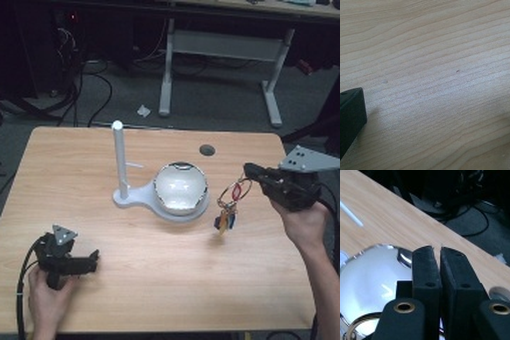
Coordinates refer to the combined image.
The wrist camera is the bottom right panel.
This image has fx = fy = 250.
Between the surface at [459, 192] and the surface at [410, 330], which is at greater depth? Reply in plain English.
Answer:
Given the surface at [459, 192] and the surface at [410, 330], the farther one from the lens is the surface at [459, 192].
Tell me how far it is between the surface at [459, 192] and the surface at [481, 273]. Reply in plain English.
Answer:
The distance of the surface at [459, 192] from the surface at [481, 273] is about 144 cm.
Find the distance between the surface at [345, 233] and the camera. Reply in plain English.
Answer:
From the look of it, the surface at [345, 233] is 51 cm from the camera.
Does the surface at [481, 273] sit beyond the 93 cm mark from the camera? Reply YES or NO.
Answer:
NO.
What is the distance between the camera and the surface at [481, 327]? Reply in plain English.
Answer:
The image puts the surface at [481, 327] at a depth of 7 cm.
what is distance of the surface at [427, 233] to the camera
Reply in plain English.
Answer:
The estimated depth of the surface at [427, 233] from the camera is 56 cm.
